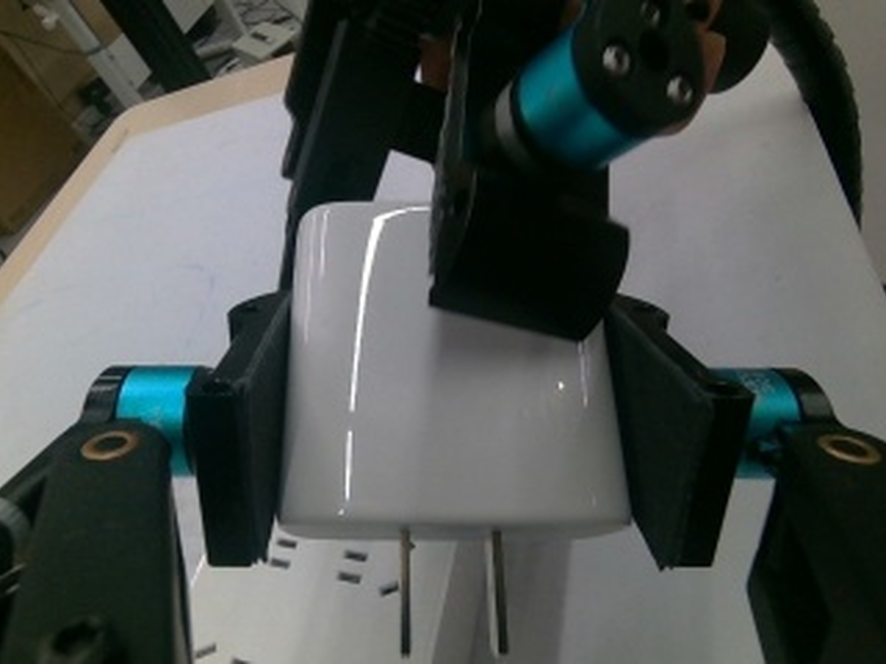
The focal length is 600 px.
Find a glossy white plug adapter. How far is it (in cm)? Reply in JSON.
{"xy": [455, 435], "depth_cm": 7.9}
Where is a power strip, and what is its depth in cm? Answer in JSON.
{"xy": [300, 610], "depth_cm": 17.6}
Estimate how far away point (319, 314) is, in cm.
8.6
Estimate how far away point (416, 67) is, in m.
0.155
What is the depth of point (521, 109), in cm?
7.9
